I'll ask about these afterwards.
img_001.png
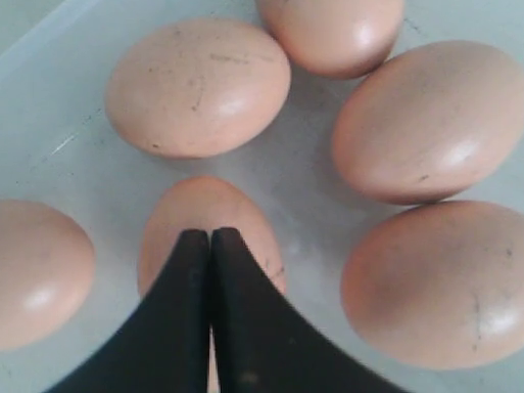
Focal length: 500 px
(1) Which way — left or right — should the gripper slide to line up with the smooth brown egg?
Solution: right
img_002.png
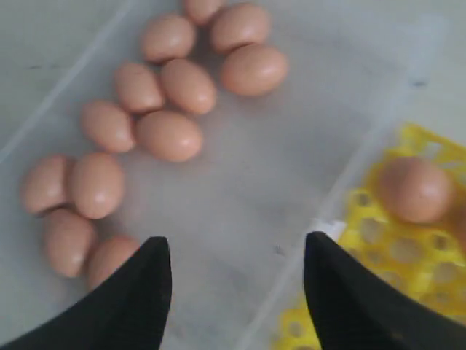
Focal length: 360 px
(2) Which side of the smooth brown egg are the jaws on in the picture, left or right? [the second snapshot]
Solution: right
